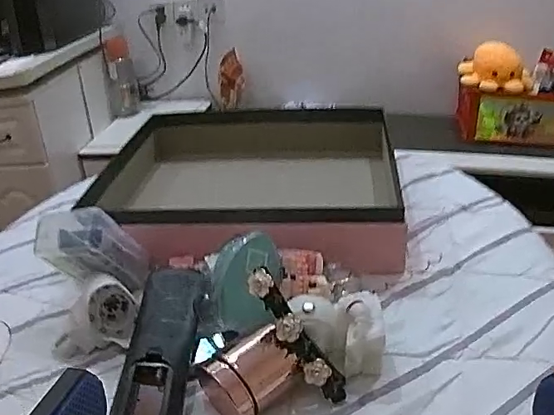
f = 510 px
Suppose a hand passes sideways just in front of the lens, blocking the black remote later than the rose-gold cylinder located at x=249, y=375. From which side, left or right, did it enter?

Right.

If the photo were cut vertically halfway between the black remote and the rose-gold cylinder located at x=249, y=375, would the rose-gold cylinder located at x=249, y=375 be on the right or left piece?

Right.

